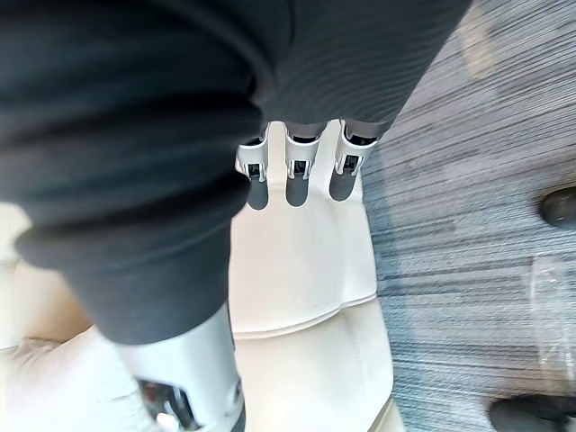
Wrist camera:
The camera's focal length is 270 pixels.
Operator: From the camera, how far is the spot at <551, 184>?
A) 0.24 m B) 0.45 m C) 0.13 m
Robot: B) 0.45 m
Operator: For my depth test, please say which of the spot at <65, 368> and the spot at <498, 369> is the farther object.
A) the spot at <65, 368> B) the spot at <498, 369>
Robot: B) the spot at <498, 369>
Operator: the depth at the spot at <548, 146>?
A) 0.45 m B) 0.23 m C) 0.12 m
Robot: A) 0.45 m
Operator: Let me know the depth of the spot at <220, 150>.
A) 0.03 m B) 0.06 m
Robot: B) 0.06 m
